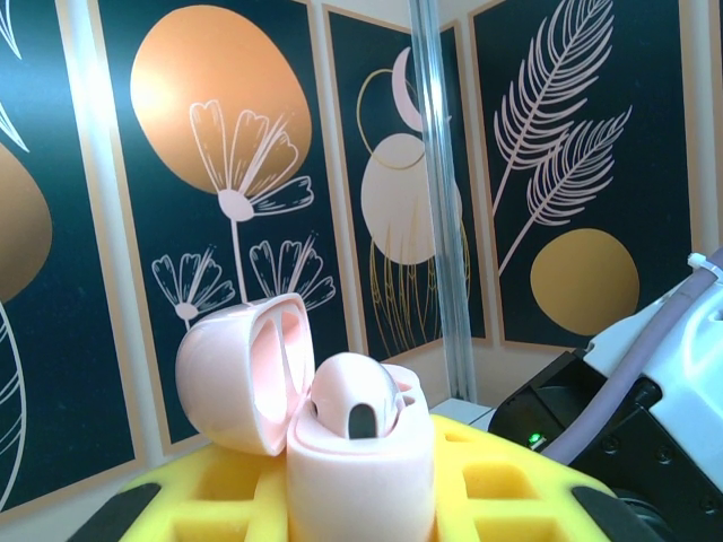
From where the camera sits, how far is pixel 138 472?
0.540 m

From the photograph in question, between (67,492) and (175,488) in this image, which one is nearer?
(175,488)

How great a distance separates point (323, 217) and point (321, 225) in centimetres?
1.4

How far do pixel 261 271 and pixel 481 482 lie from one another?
0.609 m

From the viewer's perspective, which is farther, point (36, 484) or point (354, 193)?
point (354, 193)

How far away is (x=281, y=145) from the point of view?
67.8cm

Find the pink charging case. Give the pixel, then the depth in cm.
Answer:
[359,491], 5.3 cm

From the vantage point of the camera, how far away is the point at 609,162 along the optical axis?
26.94 inches

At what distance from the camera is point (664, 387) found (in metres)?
0.150

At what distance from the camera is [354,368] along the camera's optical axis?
0.064 m

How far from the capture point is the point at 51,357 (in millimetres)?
484

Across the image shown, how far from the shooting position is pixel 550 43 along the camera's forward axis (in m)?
0.721

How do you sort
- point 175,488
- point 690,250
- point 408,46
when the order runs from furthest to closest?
point 408,46, point 690,250, point 175,488

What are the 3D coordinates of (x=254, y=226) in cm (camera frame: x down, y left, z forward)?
(-6.8, 15.2, 64.8)

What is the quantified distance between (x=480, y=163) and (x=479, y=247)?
163 mm

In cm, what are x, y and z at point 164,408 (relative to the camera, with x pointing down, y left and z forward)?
(17.0, 24.7, 56.2)

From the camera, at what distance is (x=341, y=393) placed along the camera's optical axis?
61 mm

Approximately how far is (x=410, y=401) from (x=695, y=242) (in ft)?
2.357
